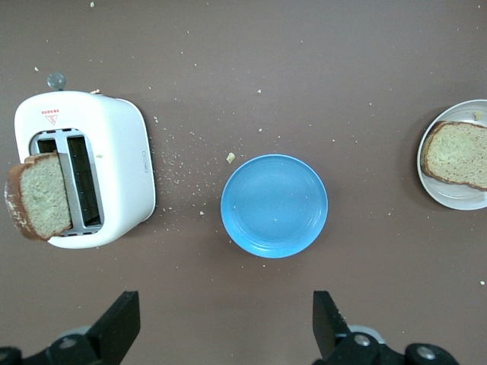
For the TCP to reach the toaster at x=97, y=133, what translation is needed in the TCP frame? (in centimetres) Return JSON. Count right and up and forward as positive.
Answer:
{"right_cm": -19.0, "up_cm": 11.2, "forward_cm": 23.8}
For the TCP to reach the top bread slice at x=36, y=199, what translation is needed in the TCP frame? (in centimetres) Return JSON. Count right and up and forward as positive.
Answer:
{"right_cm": -24.7, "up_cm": 2.8, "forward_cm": 19.6}
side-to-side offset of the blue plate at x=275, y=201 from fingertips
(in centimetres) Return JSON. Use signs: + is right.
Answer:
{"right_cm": 6.4}
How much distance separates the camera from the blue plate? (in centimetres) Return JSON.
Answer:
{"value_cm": 56.1}
